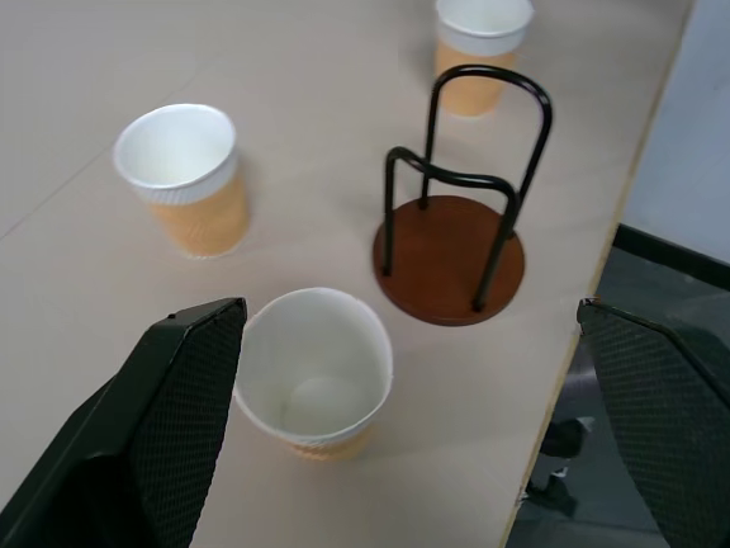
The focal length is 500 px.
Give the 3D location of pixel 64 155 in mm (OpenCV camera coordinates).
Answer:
(-256, -101, 418)

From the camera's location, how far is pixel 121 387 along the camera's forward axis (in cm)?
6.6

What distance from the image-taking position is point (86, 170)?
40.9cm

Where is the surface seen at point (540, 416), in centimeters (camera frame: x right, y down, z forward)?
(10.3, 8.4, 29.4)

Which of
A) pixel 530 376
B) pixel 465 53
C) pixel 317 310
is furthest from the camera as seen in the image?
pixel 465 53

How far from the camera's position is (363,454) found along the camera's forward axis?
284mm

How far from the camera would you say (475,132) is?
0.421 m

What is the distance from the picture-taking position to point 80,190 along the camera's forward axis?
0.396 m

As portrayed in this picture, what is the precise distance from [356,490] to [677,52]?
48.6 centimetres

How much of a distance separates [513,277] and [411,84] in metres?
0.221

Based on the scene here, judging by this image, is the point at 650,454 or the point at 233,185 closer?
the point at 650,454

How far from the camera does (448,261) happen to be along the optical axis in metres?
0.341

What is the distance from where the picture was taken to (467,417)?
0.965ft

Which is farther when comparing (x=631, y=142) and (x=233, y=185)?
(x=631, y=142)

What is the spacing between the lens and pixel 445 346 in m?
0.318

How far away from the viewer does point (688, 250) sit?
38.28 inches

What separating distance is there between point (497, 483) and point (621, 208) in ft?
0.740

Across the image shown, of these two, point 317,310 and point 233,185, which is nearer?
point 317,310

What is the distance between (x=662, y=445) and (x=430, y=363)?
237mm

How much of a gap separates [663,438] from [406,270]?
263 mm

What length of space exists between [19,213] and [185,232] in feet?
0.545

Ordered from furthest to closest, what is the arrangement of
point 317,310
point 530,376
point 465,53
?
point 465,53 → point 530,376 → point 317,310

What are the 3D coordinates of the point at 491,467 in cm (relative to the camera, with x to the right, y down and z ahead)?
(7.1, 10.9, 28.0)
